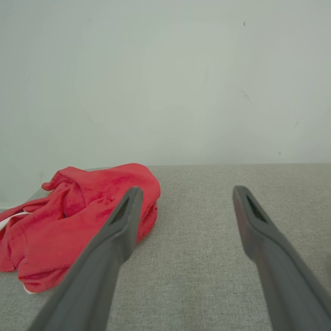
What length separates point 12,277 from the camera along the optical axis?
240 millimetres

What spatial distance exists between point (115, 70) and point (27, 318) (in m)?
0.533

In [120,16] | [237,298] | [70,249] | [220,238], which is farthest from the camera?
[120,16]

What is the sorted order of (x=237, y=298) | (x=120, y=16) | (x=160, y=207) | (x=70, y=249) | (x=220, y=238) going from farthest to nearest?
(x=120, y=16) → (x=160, y=207) → (x=220, y=238) → (x=70, y=249) → (x=237, y=298)

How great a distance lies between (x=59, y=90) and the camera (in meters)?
0.613

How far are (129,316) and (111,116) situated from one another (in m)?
0.534

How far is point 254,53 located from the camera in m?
0.538

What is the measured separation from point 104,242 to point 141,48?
0.569 metres

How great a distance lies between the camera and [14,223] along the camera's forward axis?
27.7 centimetres

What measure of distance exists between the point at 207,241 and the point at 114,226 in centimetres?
17.9

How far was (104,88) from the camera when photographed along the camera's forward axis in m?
0.604

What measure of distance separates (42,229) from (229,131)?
1.757ft

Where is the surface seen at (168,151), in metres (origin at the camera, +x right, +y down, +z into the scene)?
(0.012, -0.041, 0.682)

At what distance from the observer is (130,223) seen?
0.286 ft

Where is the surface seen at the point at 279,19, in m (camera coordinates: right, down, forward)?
(0.266, -0.343, 0.499)

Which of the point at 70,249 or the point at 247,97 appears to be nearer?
the point at 70,249

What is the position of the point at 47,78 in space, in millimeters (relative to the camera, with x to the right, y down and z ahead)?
(-305, -226, 599)

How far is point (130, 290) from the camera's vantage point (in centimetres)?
20.6

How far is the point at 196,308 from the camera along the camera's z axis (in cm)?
18.4

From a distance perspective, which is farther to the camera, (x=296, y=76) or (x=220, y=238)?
(x=296, y=76)

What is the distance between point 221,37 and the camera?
0.526 meters

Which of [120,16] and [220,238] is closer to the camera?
[220,238]

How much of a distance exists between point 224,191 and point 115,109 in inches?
16.63
